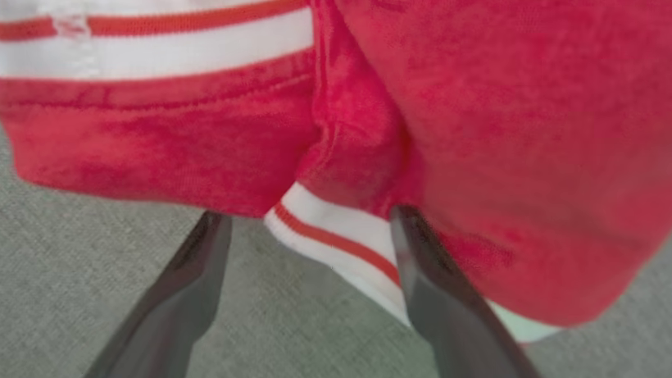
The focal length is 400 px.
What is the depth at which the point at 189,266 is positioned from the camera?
0.082 metres

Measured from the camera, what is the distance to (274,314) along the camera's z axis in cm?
12.1

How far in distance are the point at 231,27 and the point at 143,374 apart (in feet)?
0.211

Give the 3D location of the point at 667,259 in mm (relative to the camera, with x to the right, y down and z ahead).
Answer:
(110, 23, 138)

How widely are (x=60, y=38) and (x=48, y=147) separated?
0.020 m

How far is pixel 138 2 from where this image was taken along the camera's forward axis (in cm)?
6.9

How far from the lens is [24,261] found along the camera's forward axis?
4.49 inches

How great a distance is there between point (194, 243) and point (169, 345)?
0.025 metres

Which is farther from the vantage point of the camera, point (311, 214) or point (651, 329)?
point (651, 329)

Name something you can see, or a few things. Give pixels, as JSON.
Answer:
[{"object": "garment", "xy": [518, 107]}]

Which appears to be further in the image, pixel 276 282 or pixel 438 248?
pixel 276 282

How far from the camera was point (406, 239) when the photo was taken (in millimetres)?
92

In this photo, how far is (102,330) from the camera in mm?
117

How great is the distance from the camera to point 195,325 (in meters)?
0.077

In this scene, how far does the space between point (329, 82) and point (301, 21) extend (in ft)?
0.045

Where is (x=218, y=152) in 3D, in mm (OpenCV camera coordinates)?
(-25, -8, 83)

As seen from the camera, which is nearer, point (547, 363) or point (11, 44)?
point (11, 44)

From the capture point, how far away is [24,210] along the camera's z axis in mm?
113
